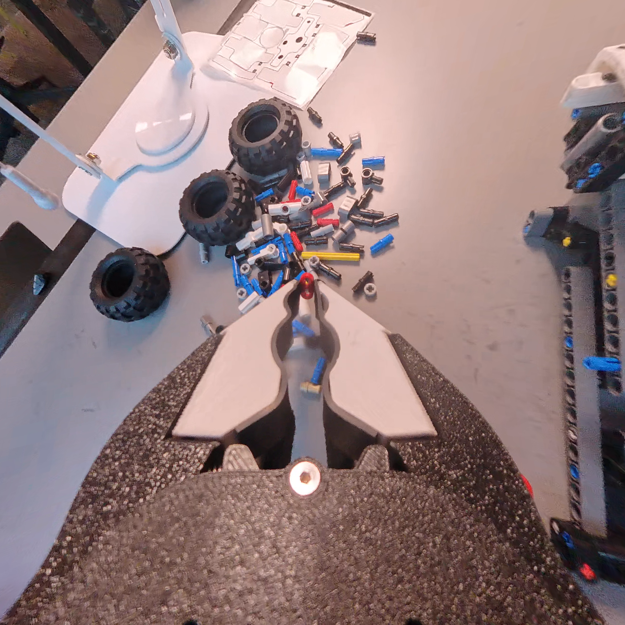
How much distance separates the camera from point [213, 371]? about 0.081 meters
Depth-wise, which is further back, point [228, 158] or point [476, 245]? point [228, 158]
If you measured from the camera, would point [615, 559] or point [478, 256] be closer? point [615, 559]
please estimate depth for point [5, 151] about 1.637 meters
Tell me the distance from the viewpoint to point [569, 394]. about 0.121 meters
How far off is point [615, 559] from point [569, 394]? about 0.060 meters
